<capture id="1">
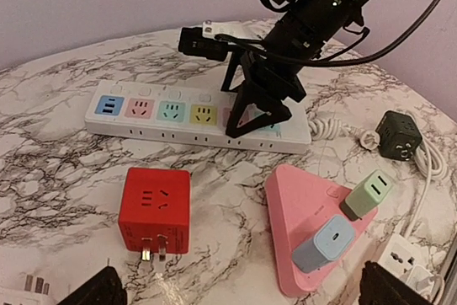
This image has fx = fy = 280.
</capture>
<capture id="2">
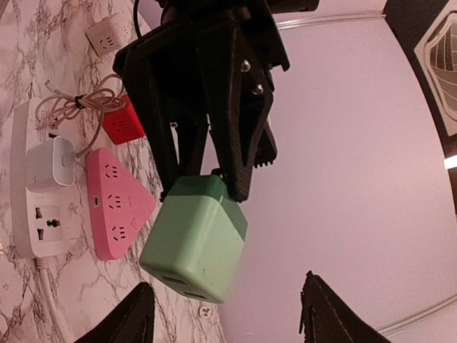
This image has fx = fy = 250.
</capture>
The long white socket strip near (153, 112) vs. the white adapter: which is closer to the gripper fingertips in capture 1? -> the white adapter
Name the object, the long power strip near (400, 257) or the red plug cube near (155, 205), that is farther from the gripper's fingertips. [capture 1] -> the long power strip
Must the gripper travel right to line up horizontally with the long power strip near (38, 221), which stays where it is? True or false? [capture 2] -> false
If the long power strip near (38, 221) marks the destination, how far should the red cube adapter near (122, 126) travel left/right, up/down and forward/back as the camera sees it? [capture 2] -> 0.9 cm to the left; 11.4 cm down; 18.7 cm back
